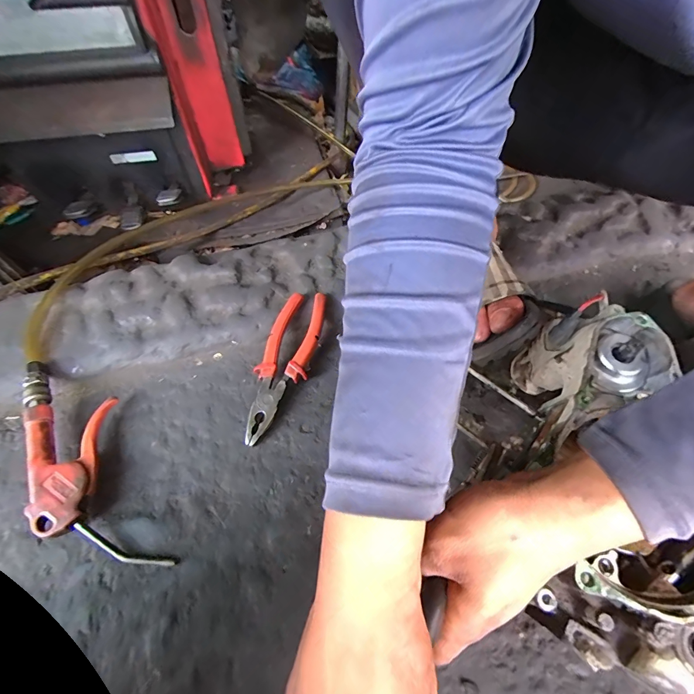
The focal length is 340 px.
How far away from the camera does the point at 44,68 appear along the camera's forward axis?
1.808ft

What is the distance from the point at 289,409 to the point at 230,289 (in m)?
0.18

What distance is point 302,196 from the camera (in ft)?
2.64

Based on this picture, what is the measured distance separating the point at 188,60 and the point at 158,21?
0.341 feet

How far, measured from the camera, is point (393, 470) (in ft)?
0.49

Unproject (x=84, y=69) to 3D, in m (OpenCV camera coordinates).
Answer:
(-0.430, -0.454, 0.558)

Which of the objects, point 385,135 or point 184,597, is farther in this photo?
point 184,597

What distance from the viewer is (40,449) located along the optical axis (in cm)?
32.7

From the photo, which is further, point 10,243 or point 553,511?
point 10,243

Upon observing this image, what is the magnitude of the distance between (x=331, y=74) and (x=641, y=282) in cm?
118.1

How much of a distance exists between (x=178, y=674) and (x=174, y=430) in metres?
0.20

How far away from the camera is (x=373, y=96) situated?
0.19m

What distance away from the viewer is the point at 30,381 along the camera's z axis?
0.37 metres

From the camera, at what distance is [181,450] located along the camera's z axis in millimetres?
352

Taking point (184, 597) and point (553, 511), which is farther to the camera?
point (184, 597)

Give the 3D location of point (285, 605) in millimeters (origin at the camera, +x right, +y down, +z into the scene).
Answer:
(-49, 207, 272)

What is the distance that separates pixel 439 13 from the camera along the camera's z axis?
0.495ft

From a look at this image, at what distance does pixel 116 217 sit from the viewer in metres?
0.75

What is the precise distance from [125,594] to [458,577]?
0.27 metres

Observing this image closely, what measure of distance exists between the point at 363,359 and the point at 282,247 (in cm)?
38.3

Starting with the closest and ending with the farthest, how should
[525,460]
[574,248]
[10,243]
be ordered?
[525,460]
[574,248]
[10,243]

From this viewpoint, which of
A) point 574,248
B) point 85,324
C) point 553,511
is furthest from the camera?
point 574,248

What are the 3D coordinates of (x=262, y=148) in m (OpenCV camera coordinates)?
(-0.253, -0.592, 1.019)
